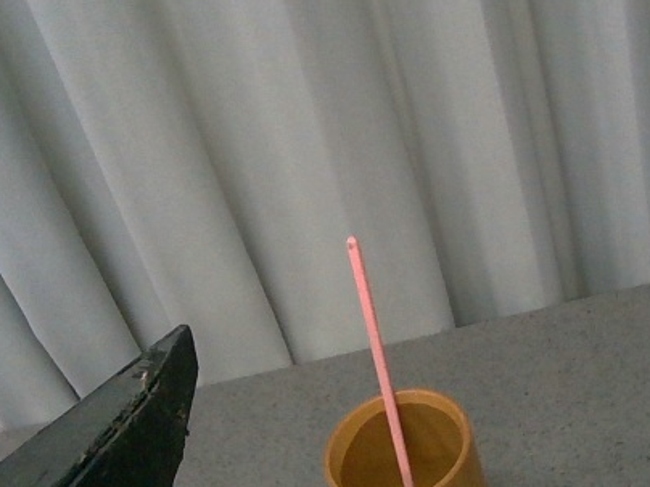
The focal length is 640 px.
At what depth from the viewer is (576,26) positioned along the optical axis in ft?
1.719

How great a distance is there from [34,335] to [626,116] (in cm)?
60.7

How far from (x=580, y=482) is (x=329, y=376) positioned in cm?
26.2

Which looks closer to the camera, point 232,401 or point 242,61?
point 242,61

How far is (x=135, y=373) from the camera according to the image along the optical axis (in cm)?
8.9

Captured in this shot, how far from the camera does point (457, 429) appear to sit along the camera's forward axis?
0.349 m

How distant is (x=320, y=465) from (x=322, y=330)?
0.516 ft

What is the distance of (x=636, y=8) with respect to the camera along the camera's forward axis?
19.40 inches

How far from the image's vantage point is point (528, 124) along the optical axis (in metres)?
0.552

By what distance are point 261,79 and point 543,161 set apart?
26.7cm

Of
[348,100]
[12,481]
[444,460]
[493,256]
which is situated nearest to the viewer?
[12,481]

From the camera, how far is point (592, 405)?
0.489 metres

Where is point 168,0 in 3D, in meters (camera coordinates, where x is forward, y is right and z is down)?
(0.532, -0.129, -0.202)

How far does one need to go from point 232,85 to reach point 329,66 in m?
0.092

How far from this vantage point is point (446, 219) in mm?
618

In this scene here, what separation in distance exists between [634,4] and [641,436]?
13.43 inches

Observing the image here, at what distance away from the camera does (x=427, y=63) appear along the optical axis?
0.540 metres

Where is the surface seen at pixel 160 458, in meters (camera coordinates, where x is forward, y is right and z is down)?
(0.091, -0.022, 0.029)

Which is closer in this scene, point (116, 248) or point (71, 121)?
point (71, 121)

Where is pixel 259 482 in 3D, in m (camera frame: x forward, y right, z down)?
(0.539, -0.051, 0.193)

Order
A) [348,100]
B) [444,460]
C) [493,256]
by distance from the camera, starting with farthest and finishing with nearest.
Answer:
1. [493,256]
2. [348,100]
3. [444,460]

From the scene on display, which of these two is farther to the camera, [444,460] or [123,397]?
[444,460]

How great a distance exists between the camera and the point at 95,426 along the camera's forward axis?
8.0 centimetres
